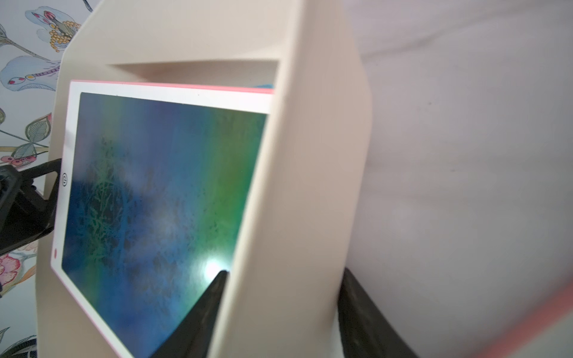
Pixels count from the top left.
finger alignment to the tablet	left: 77 mm; up: 45 mm
approach-axis distance from fingertips to the tablet	60 mm
